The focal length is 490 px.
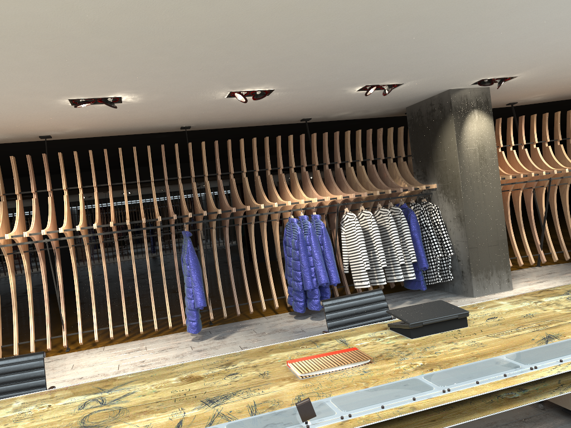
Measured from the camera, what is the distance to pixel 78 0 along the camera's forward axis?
272cm

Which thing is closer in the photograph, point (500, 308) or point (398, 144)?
point (500, 308)

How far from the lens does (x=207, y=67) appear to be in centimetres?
427

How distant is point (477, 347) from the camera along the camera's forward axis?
2.33m

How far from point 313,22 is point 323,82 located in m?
1.84

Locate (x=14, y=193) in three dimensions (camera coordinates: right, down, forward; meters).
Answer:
(-3.41, -0.15, 6.21)

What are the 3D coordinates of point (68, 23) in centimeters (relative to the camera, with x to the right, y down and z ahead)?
(-133, -111, 302)

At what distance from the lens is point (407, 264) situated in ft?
21.9

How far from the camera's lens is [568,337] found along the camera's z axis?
7.63 ft

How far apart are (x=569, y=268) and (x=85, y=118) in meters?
7.33

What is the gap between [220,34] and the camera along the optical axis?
351cm

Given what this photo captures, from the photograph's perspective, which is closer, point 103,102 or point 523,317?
point 523,317

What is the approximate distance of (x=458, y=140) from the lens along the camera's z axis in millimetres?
6542

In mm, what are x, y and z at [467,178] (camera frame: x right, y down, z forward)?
(2417, -365, 6564)

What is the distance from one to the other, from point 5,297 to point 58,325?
520cm

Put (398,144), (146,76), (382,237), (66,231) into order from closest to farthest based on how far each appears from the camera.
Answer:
(146,76)
(66,231)
(382,237)
(398,144)

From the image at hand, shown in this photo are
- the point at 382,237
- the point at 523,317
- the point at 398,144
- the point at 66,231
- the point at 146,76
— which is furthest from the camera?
the point at 398,144

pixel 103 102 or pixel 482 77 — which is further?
pixel 482 77

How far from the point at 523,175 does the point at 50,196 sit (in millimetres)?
6750

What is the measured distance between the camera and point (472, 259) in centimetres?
655

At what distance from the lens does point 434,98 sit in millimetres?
6865

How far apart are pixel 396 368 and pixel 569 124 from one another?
764cm

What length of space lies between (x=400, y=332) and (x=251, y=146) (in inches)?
352
